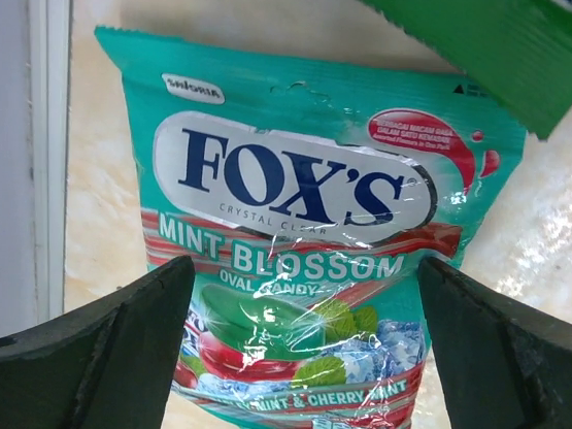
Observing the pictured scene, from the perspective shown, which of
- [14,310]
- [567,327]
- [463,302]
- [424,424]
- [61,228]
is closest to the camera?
[567,327]

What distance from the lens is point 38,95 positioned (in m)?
0.174

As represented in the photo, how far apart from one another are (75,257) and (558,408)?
0.218m

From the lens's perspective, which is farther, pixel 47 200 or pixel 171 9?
pixel 47 200

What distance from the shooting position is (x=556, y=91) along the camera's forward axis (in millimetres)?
88

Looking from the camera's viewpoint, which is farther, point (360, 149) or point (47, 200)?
point (47, 200)

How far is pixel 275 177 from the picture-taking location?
12.5cm

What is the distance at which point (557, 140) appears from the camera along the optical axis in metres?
0.114

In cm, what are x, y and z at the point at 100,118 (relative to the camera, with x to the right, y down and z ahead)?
(-7.5, -3.9, 16.7)

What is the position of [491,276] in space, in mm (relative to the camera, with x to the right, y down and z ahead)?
(74, 22, 141)

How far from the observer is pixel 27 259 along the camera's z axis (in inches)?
9.70

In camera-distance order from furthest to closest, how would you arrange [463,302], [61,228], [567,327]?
[61,228] > [463,302] > [567,327]

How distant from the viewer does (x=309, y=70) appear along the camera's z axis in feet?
0.370

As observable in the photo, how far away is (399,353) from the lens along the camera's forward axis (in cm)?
14.4

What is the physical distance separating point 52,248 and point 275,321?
144mm

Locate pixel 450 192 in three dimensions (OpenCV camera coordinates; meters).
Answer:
(0.049, -0.007, 0.117)

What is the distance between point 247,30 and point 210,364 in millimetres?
126

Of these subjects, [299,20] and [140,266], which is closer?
[299,20]

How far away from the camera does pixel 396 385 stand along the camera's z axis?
0.490 feet

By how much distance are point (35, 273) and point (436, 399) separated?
24.0 centimetres

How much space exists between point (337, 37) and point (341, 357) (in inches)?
4.35

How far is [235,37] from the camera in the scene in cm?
13.2

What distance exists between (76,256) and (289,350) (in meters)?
0.132
